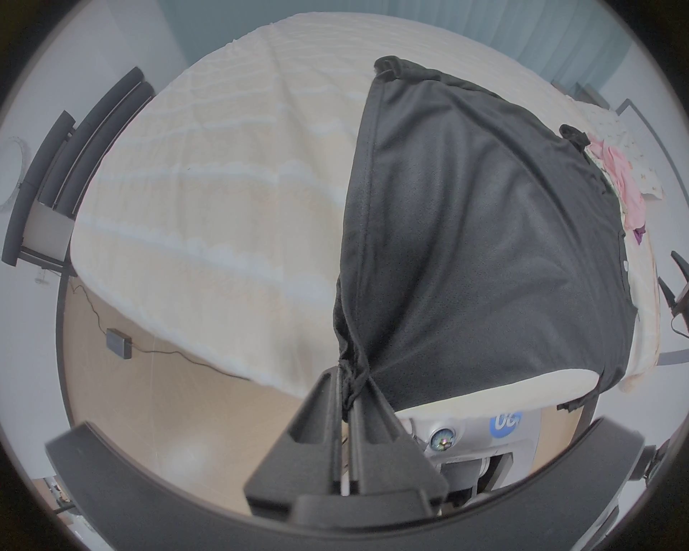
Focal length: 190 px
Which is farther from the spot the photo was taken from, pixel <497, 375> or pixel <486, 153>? That's pixel <486, 153>.
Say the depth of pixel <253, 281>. 0.118 m.
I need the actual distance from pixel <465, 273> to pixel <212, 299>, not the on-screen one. About 0.177 m apart.
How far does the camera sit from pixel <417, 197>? Looks like 0.118 m.
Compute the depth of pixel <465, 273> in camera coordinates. The depth is 0.113 m.
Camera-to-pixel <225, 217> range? Looks like 0.127 m.
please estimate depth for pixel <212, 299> Maybe 0.116 m.
